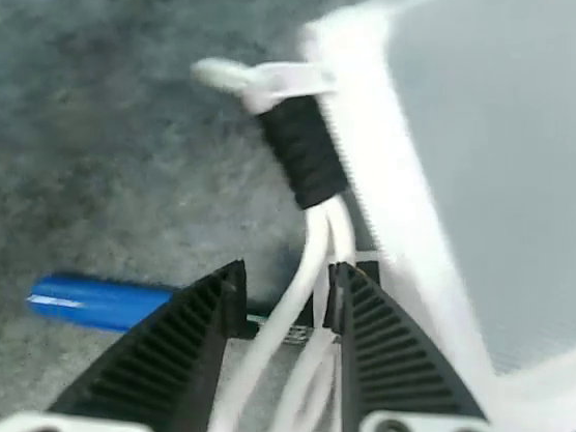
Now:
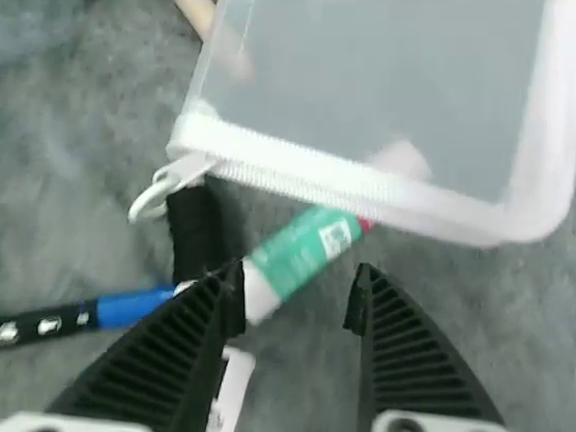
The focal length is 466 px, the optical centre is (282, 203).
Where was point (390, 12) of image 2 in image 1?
out of view
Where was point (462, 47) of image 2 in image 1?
out of view
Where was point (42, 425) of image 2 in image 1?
on the gripper
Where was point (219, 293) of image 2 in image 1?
on the gripper
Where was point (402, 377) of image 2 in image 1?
on the gripper
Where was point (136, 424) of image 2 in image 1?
on the gripper
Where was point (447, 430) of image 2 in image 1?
on the gripper
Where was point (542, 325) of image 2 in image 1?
out of view
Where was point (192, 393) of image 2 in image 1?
on the gripper
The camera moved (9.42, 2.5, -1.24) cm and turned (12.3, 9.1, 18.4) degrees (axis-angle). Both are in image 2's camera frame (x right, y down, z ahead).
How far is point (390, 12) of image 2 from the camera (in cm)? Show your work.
In image 1: out of view, so can't triangulate
Depth by eye ≈ 19.3 cm
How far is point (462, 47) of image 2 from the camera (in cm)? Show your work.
In image 1: out of view, so can't triangulate
Depth by eye ≈ 19.9 cm
